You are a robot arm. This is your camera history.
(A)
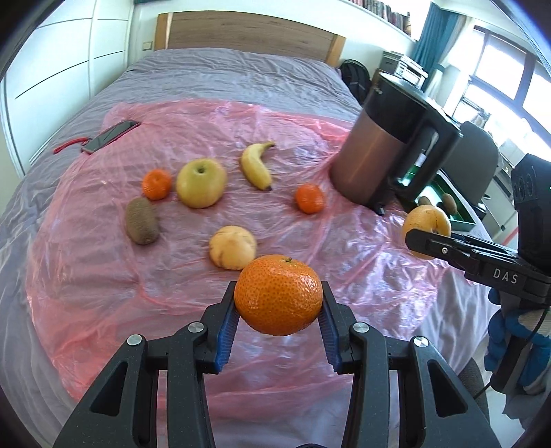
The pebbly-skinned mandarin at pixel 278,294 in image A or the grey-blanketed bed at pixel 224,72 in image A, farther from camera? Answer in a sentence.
Of the pebbly-skinned mandarin at pixel 278,294 in image A and the grey-blanketed bed at pixel 224,72 in image A, the one with the larger depth is the grey-blanketed bed.

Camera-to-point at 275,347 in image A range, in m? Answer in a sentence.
The camera sees the point at 275,347 in image A at a depth of 0.178 m.

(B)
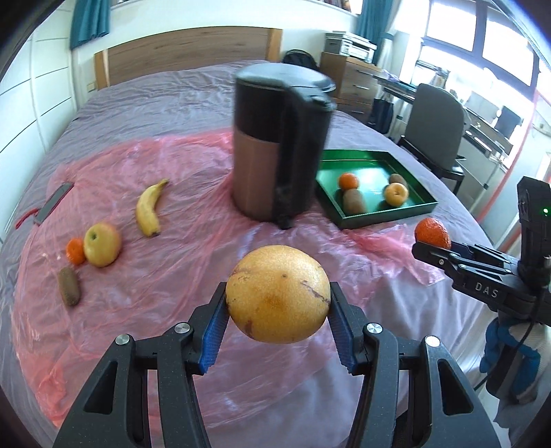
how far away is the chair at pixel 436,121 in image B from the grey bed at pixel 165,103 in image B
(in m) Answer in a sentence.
Measured in 3D, the distance from the grey bed at pixel 165,103 in image B to the chair at pixel 436,121 in image B is 1.424 m.

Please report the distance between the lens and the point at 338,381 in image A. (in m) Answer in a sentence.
The photo places the point at 338,381 in image A at a depth of 0.164 m.

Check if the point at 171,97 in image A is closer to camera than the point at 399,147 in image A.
No

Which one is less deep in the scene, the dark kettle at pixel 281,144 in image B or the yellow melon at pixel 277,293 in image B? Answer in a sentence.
Comparing the dark kettle at pixel 281,144 in image B and the yellow melon at pixel 277,293 in image B, the smaller distance from the camera belongs to the yellow melon.

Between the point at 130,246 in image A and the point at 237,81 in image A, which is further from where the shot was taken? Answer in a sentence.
Of the point at 237,81 in image A and the point at 130,246 in image A, the one sitting further away is the point at 237,81 in image A.

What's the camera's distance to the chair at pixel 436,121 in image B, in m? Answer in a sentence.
The chair at pixel 436,121 in image B lies at roughly 0.821 m from the camera.

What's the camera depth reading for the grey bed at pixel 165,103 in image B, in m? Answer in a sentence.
The distance from the camera to the grey bed at pixel 165,103 in image B is 0.752 m.

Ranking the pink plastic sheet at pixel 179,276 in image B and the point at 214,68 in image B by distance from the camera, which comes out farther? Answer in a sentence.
Of the pink plastic sheet at pixel 179,276 in image B and the point at 214,68 in image B, the one farther from the camera is the point at 214,68 in image B.

